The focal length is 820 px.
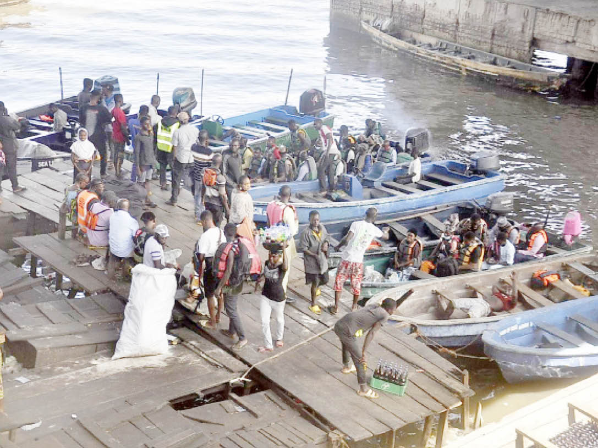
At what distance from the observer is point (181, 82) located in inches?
1517

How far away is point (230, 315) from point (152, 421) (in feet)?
6.19

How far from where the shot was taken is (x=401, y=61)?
42787mm

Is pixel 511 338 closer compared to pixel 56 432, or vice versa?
pixel 56 432

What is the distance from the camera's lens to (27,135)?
21.4 m

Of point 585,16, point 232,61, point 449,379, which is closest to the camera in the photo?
point 449,379

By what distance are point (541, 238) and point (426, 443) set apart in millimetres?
6795

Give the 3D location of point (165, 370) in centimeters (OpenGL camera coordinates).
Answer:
(-167, -184, -1030)

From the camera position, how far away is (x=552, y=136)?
3017 centimetres

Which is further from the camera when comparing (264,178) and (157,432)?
(264,178)

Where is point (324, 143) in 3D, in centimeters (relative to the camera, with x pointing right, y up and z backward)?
(58, 184, -1866)

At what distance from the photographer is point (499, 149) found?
2862 cm

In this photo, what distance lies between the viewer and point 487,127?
3128 cm

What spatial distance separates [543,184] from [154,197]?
1390 cm

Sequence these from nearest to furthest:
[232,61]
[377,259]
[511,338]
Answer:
[511,338] < [377,259] < [232,61]

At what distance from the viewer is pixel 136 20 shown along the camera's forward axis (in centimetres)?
5324

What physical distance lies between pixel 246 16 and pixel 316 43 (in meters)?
9.60

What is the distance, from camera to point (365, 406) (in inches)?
389

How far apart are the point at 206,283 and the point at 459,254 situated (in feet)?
20.1

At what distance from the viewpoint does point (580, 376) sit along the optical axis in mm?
12910

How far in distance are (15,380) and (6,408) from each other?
76 centimetres

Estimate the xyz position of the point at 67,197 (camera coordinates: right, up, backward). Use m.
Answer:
(-3.75, 0.43, -13.35)

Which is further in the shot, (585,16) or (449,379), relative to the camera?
(585,16)
